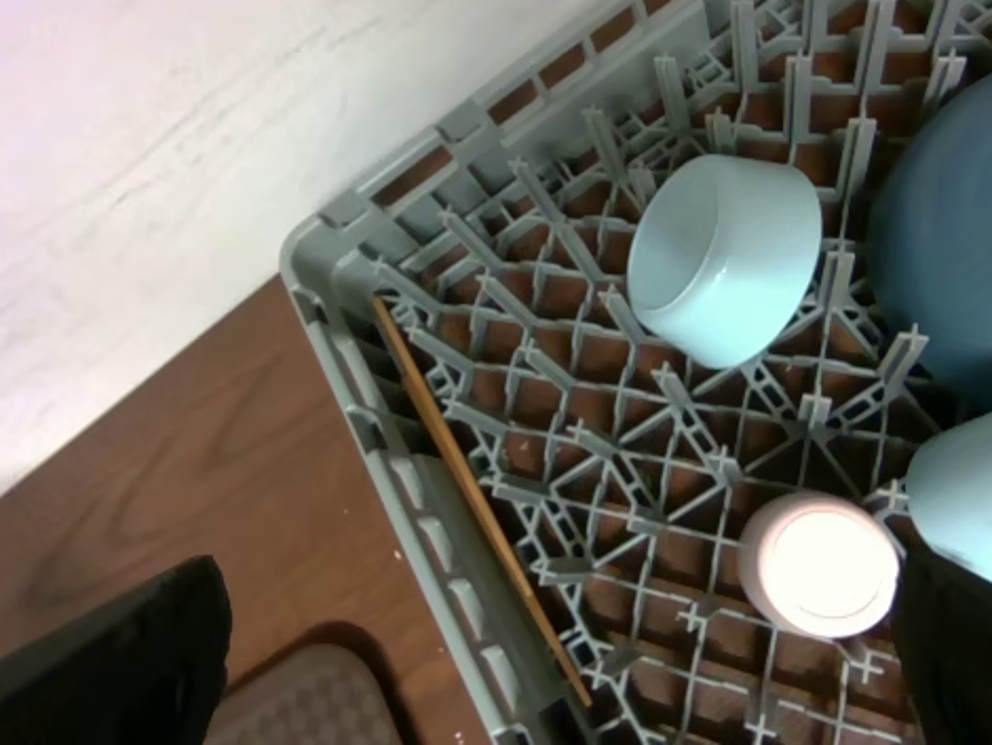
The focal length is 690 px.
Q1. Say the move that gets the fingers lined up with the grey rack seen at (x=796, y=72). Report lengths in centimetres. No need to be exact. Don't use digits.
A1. fourteen centimetres to the right, then six centimetres up

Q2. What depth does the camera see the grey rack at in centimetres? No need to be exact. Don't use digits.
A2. thirty-eight centimetres

